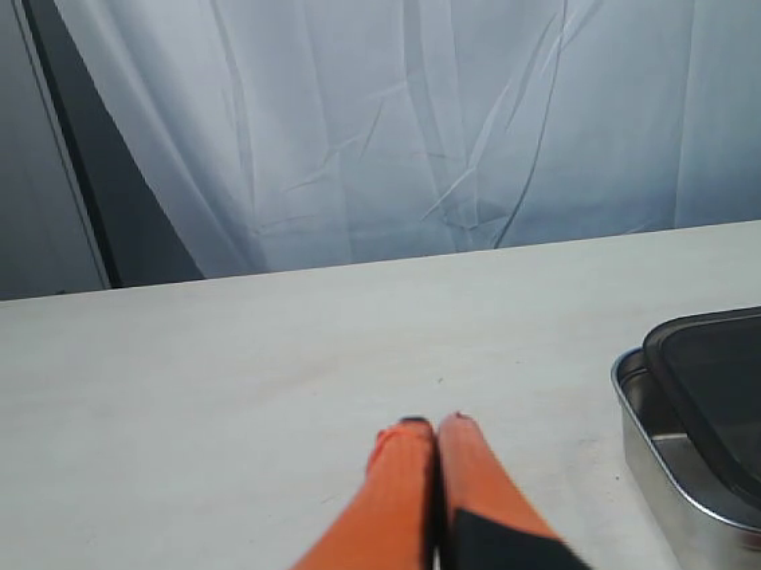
### Lateral shift needed to align the end effector with the lid? Use mm.
207 millimetres right.

### How much more must the gripper move forward for its fingers to be level with the lid? Use mm.
273 millimetres.

